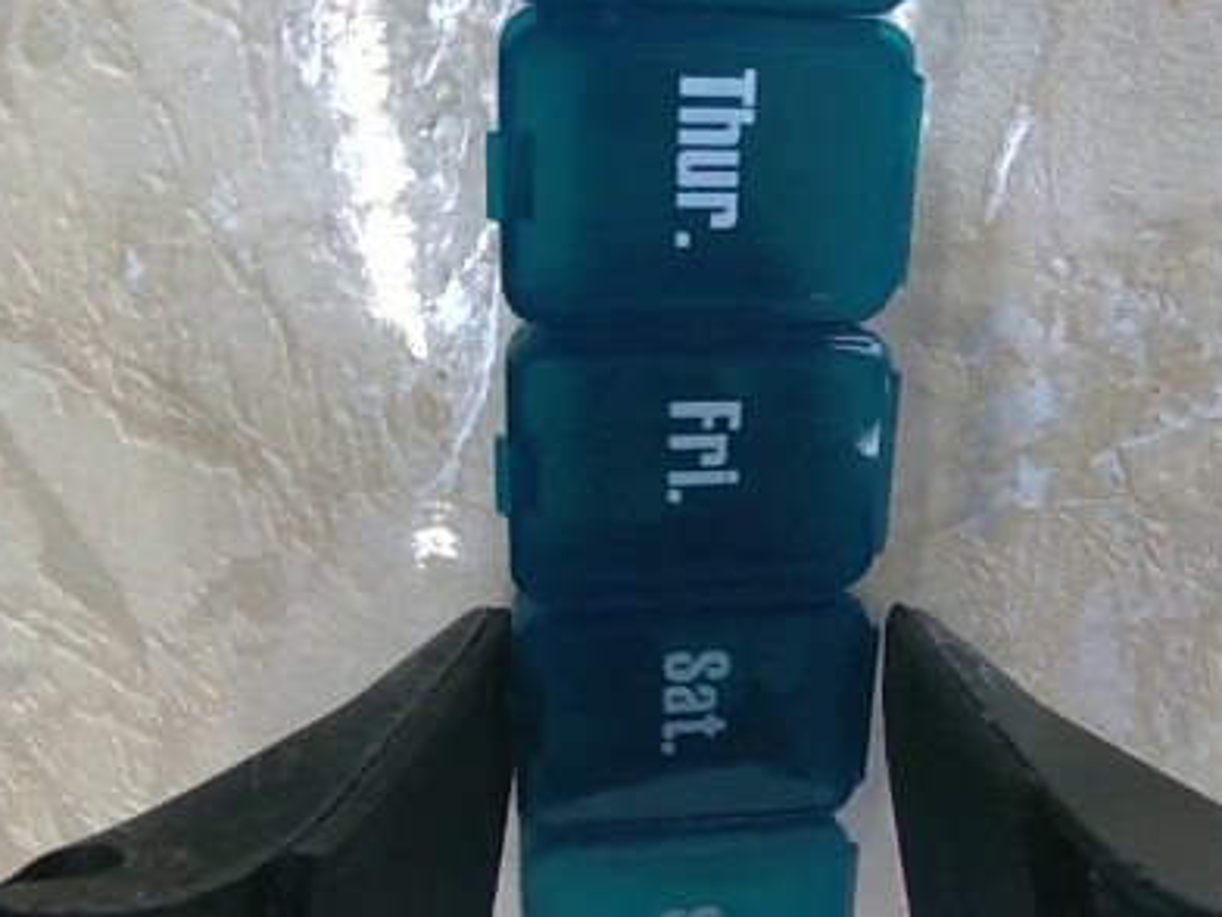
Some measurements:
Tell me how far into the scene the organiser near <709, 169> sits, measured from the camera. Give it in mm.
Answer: 114
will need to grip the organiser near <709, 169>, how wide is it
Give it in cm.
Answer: 2.7
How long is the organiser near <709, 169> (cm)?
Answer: 4.0
